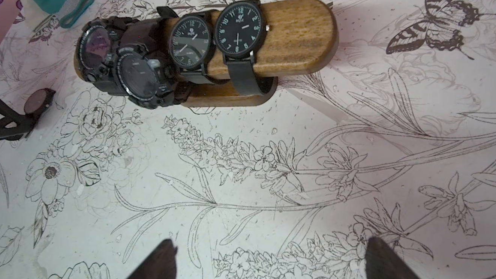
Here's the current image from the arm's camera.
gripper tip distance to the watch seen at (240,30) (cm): 14.0
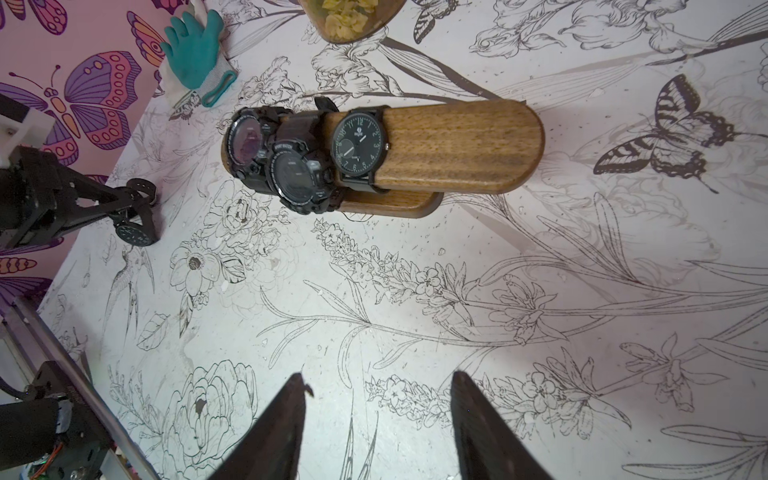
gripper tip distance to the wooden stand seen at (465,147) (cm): 12.8
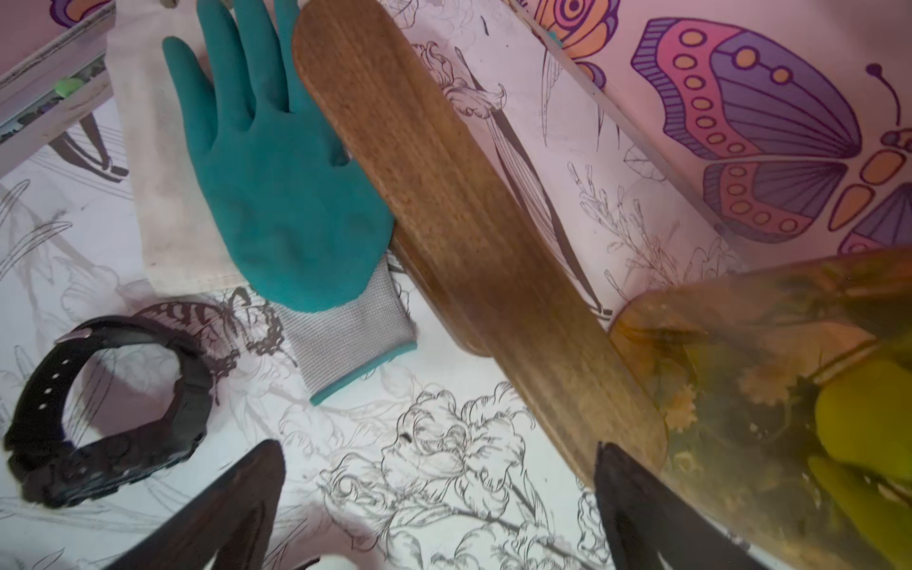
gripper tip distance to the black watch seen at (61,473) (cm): 15.7
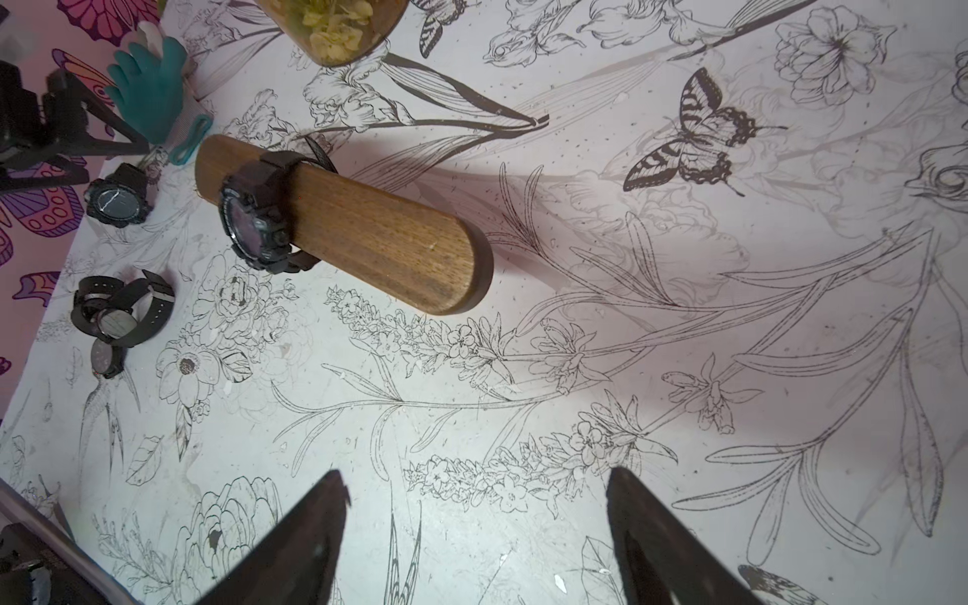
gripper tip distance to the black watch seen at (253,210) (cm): 19.1
